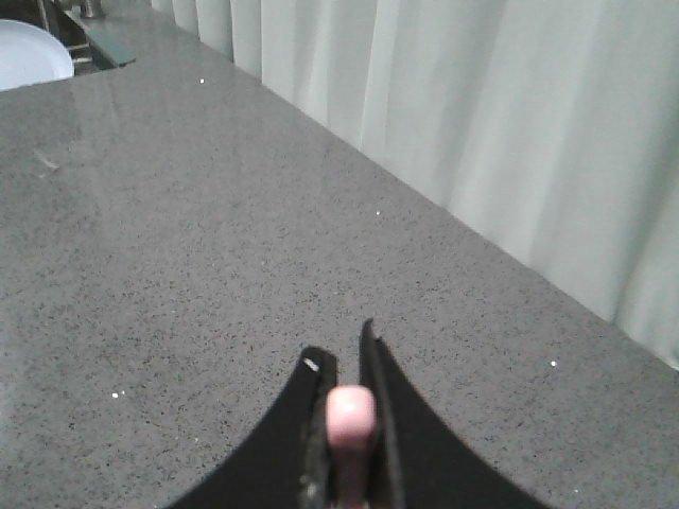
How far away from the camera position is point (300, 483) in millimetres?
66

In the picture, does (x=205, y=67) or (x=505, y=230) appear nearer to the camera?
(x=505, y=230)

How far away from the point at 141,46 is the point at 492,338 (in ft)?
2.968

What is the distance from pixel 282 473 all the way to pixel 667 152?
512mm

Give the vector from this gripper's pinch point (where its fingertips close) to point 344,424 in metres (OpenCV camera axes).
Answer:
(-0.002, -0.002, -0.031)

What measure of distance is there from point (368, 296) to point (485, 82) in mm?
277

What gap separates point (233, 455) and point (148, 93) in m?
0.933

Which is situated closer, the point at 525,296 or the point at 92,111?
the point at 525,296

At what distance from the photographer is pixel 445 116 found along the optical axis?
0.661m

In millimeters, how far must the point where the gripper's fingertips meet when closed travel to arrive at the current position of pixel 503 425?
414

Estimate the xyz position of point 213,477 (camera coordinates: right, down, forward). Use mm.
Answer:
(-16, 31, 68)

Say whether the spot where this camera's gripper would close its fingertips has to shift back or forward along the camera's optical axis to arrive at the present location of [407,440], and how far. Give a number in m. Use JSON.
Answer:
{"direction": "back", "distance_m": 0.041}

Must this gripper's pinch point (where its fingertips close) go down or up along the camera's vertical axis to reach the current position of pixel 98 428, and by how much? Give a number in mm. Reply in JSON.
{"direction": "down", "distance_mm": 124}

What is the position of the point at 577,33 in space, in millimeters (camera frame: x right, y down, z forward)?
(228, -197, 497)

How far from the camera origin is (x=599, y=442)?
0.474 meters

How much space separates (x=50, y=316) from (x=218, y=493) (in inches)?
21.14

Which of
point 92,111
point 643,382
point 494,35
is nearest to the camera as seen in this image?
point 643,382

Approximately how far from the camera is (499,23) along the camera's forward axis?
22.00 inches

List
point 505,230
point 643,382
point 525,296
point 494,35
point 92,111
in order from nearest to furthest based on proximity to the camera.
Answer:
point 643,382, point 494,35, point 525,296, point 505,230, point 92,111

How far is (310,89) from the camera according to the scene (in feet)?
2.855

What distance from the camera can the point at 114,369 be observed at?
0.486 meters

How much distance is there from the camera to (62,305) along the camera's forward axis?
53.6 cm

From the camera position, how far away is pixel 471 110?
0.626 meters

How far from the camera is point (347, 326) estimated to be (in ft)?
1.804

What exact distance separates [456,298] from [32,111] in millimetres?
705

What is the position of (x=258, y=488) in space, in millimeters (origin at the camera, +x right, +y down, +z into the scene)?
(-10, 30, 65)

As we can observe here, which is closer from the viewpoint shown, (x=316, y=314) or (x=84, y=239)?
(x=316, y=314)
